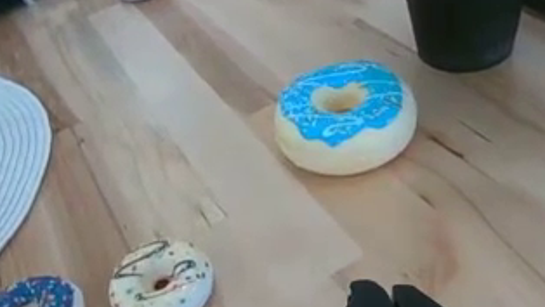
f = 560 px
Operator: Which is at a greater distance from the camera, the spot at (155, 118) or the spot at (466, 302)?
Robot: the spot at (155, 118)
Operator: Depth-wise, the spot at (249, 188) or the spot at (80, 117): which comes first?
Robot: the spot at (249, 188)
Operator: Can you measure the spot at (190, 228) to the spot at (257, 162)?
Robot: approximately 5.8 cm
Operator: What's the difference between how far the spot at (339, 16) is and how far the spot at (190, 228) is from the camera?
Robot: approximately 15.0 cm
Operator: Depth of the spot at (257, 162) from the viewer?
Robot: approximately 33.9 cm
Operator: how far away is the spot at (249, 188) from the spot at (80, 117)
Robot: approximately 16.8 cm
